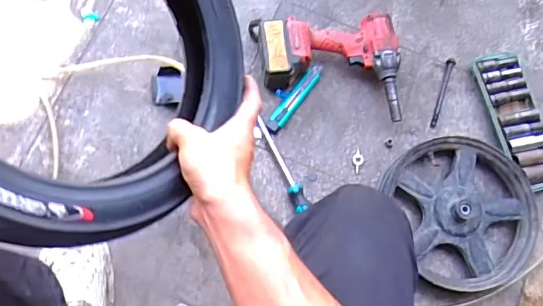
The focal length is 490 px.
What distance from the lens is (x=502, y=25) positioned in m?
0.953

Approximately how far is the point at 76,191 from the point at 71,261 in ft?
1.341

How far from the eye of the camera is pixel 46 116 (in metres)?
0.879

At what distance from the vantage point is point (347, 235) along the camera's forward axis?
0.570 m

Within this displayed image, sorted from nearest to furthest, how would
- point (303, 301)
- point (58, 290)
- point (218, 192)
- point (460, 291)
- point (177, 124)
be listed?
point (303, 301)
point (218, 192)
point (177, 124)
point (58, 290)
point (460, 291)

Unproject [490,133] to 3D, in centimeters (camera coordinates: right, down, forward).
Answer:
(40.0, -3.6, 89.7)

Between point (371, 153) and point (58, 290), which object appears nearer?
point (58, 290)

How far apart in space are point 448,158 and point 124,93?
23.55 inches

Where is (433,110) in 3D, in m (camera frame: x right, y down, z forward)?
(0.302, -0.080, 0.913)

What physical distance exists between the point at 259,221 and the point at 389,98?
0.533 m

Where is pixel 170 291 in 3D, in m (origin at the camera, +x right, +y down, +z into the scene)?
(-0.171, 0.234, 0.826)

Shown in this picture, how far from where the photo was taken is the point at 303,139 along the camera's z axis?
894 mm

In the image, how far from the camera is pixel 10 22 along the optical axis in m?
0.917

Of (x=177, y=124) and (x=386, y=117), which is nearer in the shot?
(x=177, y=124)

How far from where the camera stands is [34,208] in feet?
1.256

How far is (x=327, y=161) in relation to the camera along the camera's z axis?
88.6 centimetres

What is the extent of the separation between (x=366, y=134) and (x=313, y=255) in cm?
38.7

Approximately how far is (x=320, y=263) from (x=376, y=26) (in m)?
0.494

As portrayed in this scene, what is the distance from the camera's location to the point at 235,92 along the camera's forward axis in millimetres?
520

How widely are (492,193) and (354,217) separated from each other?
1.331ft

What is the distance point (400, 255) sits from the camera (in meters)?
0.583

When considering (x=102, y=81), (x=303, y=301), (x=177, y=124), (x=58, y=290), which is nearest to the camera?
(x=303, y=301)

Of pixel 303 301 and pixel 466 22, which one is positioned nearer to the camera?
pixel 303 301
